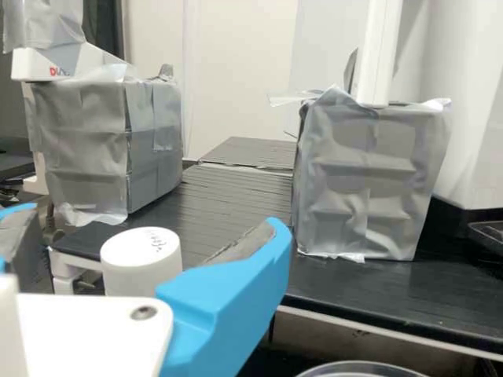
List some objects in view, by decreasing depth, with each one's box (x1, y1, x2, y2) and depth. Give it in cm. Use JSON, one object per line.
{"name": "gray taped box", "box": [30, 66, 182, 226], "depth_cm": 28.6}
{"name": "gray taped box", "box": [292, 87, 450, 262], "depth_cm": 24.1}

